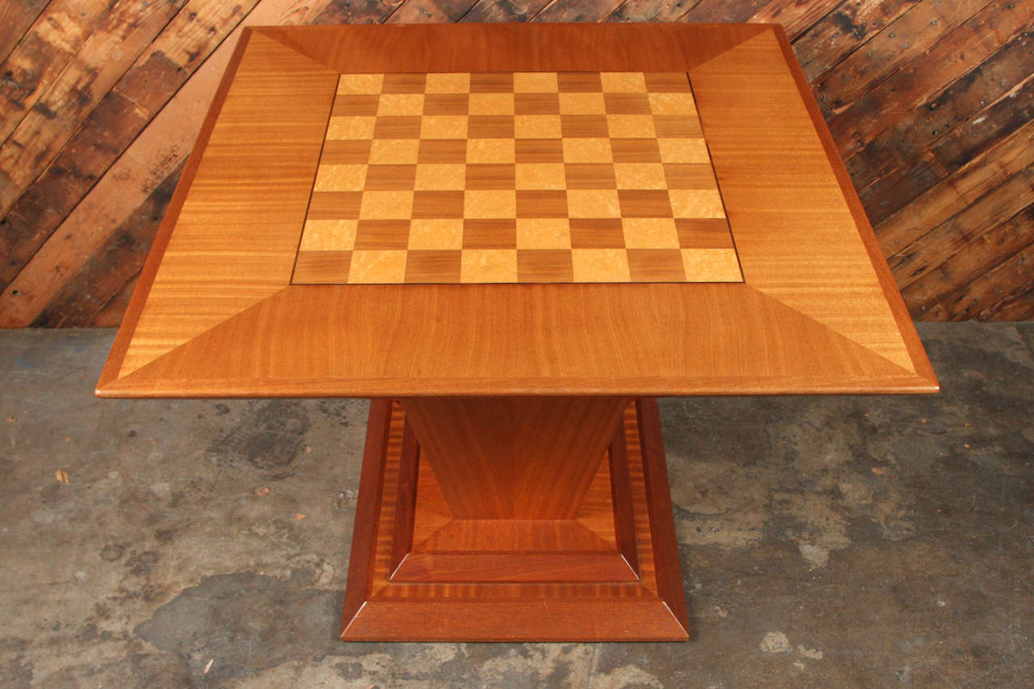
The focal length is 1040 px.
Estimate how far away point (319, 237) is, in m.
1.10
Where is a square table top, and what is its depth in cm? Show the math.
Location: (513, 223)
Edge pixels: (166, 223), (867, 223)
Size in the image = 867 - 166 = 701 px
Physical size ~ 74.3 cm
Depth = focal length * physical size / size in the image = 1040 * 74.3 / 701 = 110.2 cm
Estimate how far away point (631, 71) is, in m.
1.34
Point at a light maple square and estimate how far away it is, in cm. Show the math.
Location: (649, 233)
Edge pixels: (621, 229), (678, 235)
Size in the image = sqrt((678 - 621)**2 + (235 - 229)**2) = 57 px
Physical size ~ 5.9 cm
Depth = focal length * physical size / size in the image = 1040 * 5.9 / 57 = 107.6 cm
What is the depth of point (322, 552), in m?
1.53
